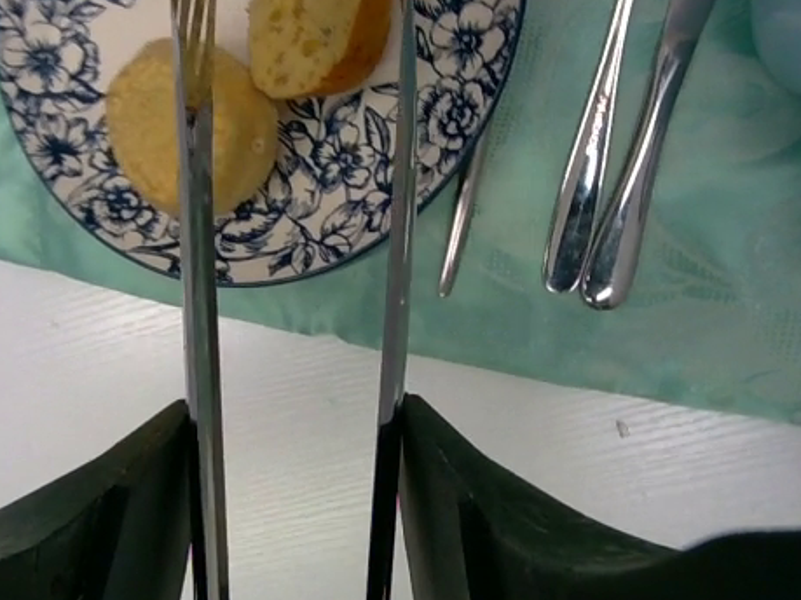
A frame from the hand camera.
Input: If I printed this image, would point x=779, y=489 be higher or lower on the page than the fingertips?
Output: Lower
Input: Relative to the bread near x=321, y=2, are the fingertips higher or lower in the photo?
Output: Lower
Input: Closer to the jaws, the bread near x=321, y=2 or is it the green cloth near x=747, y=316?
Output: The bread
